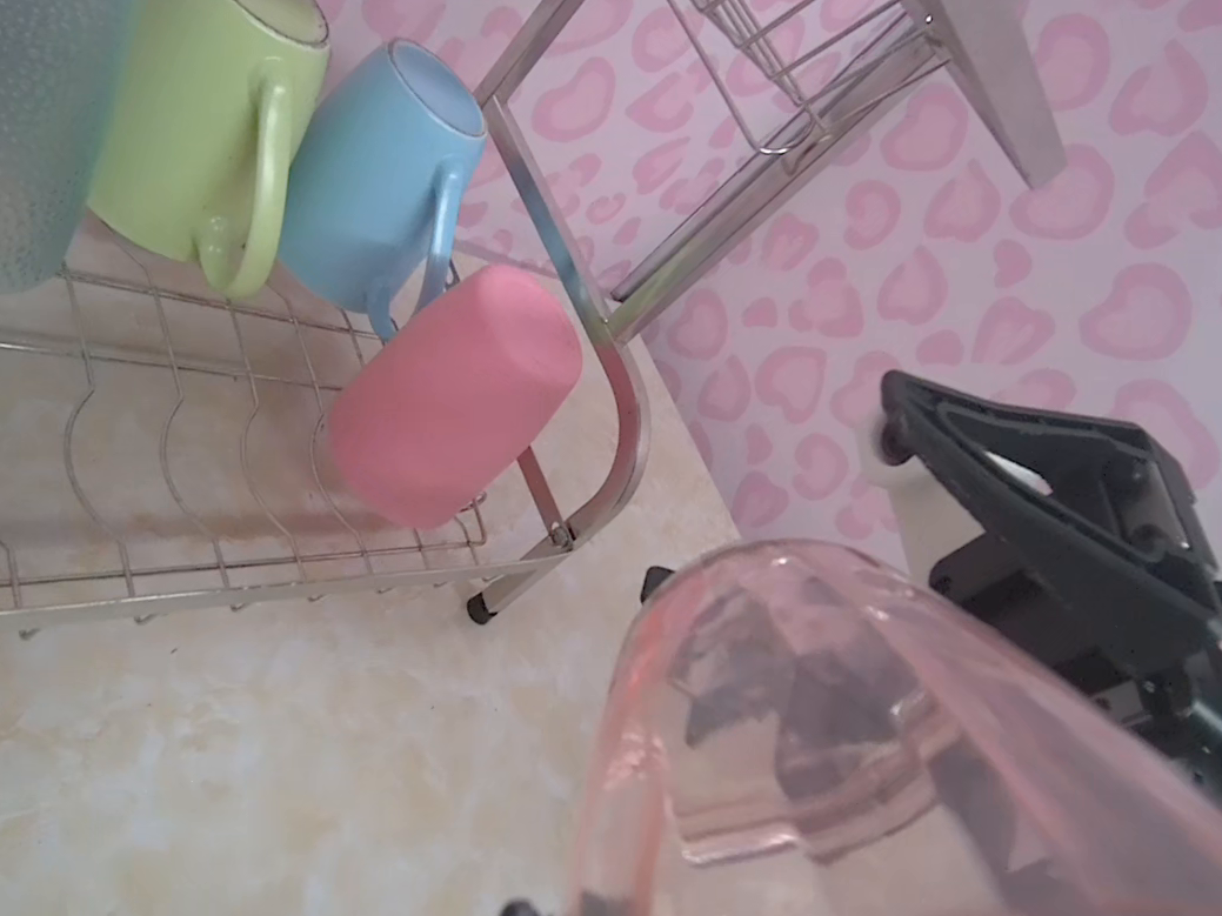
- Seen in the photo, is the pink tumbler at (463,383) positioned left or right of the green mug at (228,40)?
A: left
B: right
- B
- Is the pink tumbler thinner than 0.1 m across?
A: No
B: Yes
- B
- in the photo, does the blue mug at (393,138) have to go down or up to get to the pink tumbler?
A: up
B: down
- B
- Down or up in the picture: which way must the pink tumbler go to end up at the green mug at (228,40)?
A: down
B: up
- B
